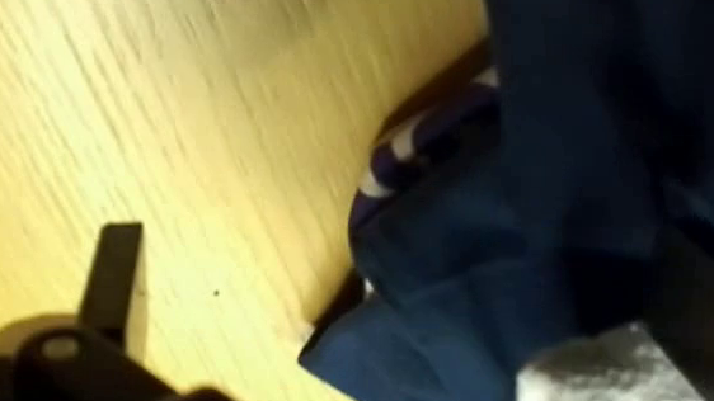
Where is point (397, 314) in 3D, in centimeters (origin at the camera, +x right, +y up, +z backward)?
(0.8, -2.5, -21.4)

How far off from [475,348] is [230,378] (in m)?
0.120

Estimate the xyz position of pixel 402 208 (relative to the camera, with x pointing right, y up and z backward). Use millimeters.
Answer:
(10, -2, -213)

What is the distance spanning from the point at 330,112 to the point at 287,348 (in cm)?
8.5

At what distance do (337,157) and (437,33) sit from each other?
1.72 inches

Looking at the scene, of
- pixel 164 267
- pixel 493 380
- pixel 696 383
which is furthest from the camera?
pixel 164 267

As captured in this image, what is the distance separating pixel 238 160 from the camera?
0.820ft

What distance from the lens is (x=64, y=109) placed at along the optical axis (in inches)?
9.50

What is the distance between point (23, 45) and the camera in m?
0.230

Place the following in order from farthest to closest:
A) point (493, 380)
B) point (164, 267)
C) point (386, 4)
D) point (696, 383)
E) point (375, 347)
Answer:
point (164, 267)
point (375, 347)
point (386, 4)
point (493, 380)
point (696, 383)

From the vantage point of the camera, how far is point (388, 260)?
8.37 inches

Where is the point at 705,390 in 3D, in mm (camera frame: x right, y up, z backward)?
(53, -29, -153)

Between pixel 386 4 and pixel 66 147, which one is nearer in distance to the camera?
pixel 386 4

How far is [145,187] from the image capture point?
256 millimetres

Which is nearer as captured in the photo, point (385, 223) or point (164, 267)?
point (385, 223)

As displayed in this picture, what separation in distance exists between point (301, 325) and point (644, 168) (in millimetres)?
137

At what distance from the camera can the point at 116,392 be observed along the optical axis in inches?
4.03

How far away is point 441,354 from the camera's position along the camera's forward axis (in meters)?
0.209

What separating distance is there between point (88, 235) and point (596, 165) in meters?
0.151

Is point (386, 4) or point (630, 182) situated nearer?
point (630, 182)

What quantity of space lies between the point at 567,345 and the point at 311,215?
9.2 cm

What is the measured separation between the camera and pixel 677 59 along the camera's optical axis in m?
0.165

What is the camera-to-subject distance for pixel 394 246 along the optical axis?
212mm
